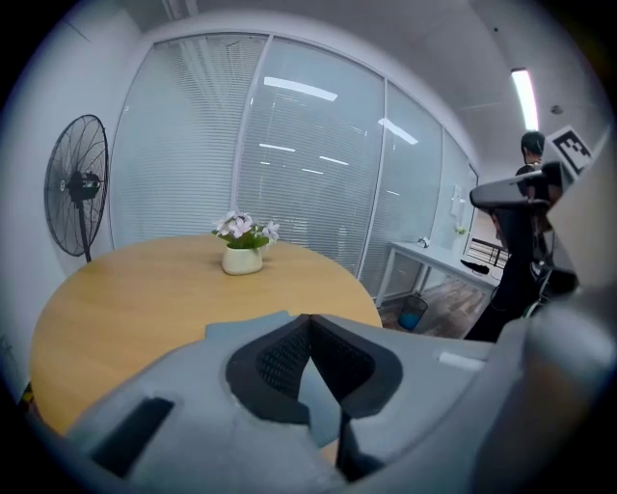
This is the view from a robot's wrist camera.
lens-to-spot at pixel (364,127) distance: 97.6 cm
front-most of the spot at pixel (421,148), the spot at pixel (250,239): the spot at pixel (250,239)
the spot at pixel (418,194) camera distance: 134.8 cm
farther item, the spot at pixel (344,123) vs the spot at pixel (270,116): the spot at pixel (344,123)
